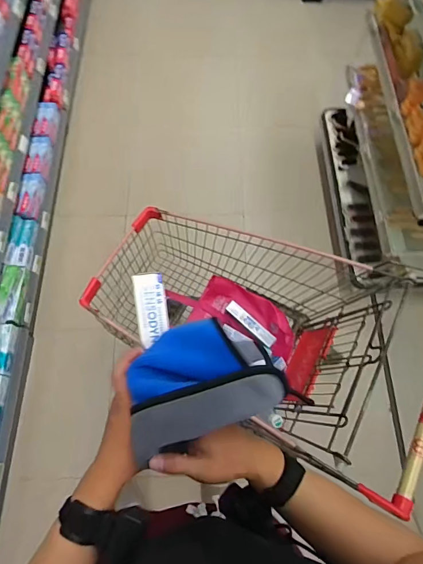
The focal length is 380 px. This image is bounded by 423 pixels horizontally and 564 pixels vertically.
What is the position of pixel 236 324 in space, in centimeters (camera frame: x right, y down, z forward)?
(7.6, 13.0, 116.8)

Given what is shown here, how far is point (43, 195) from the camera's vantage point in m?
1.667

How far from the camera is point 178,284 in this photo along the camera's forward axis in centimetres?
126.9

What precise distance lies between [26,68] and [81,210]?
0.615 m

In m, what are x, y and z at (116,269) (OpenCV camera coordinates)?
(-0.263, -0.036, 1.065)

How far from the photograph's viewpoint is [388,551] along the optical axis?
394 millimetres

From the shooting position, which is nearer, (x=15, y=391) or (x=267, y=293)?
(x=267, y=293)

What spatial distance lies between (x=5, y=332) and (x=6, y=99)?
2.868 ft

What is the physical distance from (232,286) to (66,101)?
137.1cm

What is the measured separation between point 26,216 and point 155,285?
4.328ft

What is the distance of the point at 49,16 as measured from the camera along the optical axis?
1.811 meters

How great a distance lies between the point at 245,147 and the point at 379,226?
808mm

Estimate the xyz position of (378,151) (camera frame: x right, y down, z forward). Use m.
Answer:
(0.623, -0.490, 1.435)

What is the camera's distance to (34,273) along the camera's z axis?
1547mm

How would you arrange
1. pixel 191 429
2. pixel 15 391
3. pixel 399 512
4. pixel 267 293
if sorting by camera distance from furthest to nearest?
pixel 15 391
pixel 267 293
pixel 399 512
pixel 191 429

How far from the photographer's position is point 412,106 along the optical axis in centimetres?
119.6

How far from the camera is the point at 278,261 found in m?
1.041

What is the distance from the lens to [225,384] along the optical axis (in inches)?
16.23

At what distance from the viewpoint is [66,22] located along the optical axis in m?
2.030

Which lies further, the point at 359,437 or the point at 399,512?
the point at 359,437

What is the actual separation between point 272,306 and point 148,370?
78.8 centimetres

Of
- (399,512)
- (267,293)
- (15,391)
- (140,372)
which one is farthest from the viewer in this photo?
(15,391)
